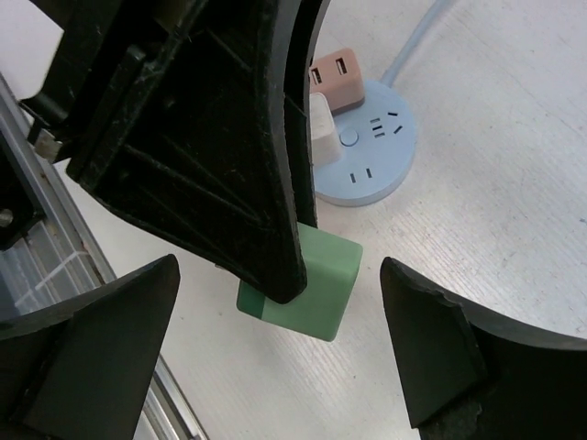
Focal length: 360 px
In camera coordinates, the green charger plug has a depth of 0.138 m.
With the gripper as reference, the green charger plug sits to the right.
